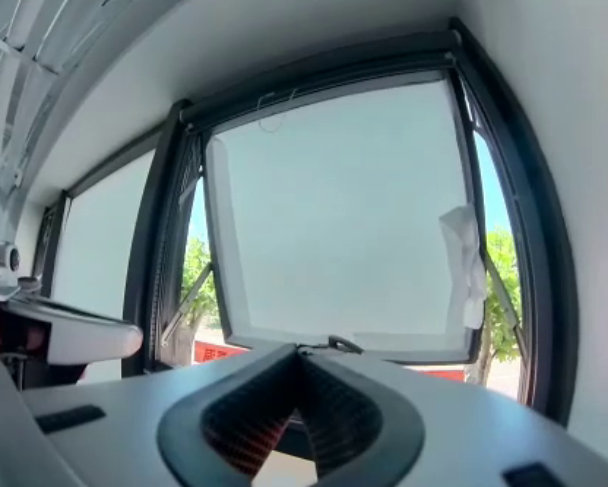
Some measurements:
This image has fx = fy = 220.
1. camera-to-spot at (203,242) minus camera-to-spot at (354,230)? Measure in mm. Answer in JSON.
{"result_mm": 132}
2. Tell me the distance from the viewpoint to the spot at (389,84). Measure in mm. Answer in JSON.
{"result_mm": 488}
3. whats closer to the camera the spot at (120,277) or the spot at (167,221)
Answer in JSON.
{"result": "spot at (167,221)"}
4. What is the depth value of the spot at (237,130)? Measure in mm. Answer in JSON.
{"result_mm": 675}
